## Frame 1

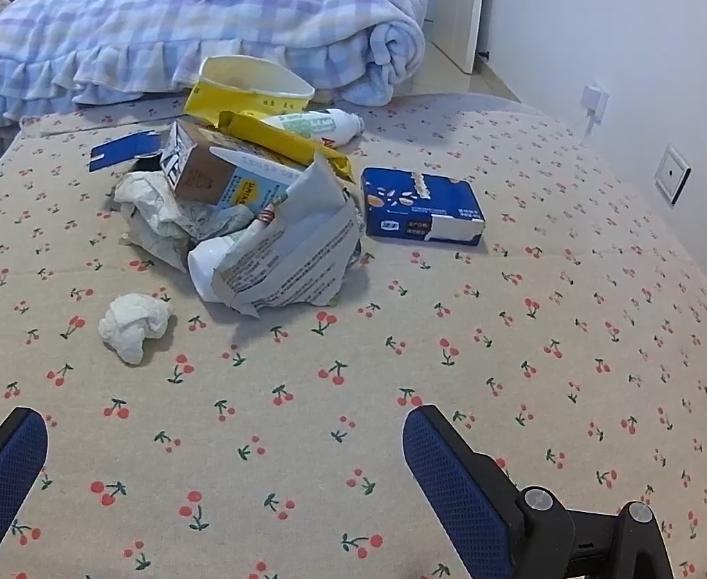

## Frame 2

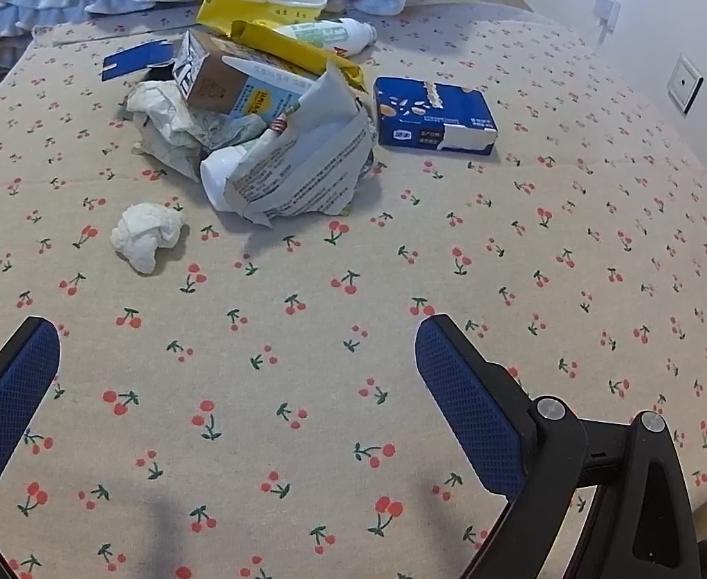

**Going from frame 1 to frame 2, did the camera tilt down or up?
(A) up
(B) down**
(B) down

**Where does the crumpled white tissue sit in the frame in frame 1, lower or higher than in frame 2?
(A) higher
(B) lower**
(B) lower

